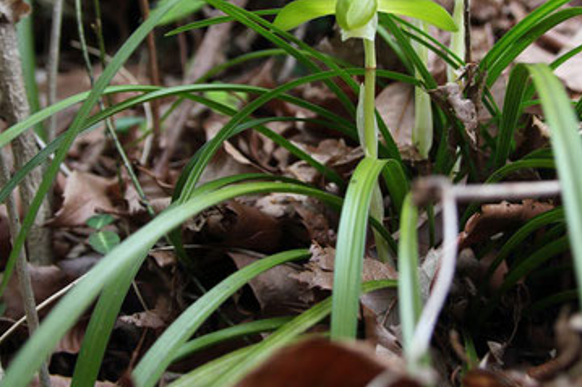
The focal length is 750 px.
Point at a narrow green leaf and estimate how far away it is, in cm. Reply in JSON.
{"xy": [352, 246], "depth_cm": 24.3}
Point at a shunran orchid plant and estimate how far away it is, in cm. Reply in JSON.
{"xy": [420, 10], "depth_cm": 27.1}
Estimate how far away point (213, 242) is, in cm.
36.3
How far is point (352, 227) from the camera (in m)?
0.246
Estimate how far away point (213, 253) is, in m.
0.359
